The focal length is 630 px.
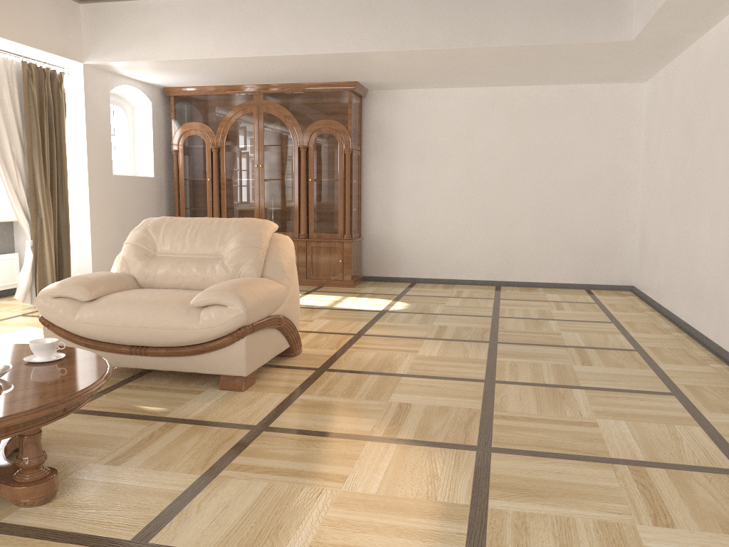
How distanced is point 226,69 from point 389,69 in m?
1.64

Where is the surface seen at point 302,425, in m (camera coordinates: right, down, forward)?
(-0.29, 0.70, 2.90)

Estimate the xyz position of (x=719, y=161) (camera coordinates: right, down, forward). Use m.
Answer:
(2.48, -0.78, 4.41)

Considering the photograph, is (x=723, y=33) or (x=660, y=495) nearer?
(x=660, y=495)

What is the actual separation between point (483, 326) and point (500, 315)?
0.56 m

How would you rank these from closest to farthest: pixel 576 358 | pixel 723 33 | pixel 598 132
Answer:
pixel 576 358, pixel 723 33, pixel 598 132

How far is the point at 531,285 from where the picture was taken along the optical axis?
7400 millimetres

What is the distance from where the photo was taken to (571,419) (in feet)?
9.85

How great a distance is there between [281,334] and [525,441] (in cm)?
172

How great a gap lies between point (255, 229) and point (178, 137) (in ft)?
13.4

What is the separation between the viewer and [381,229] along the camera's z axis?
7.72 m

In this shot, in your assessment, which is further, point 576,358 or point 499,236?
point 499,236

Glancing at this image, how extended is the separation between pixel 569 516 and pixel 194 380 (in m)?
2.23

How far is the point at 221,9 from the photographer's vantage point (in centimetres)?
576

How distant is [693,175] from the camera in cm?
501

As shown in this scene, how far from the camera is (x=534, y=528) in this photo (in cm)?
202

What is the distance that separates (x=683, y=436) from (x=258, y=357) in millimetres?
2151

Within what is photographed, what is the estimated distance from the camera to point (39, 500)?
2.12 meters

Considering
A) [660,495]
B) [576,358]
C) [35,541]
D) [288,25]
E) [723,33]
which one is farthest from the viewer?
[288,25]

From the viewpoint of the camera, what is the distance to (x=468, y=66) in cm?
612

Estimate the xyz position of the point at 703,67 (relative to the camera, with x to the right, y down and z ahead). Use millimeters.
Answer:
(2603, -1582, 4845)

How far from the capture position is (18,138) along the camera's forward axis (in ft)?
18.2

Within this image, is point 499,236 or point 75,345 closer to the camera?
point 75,345
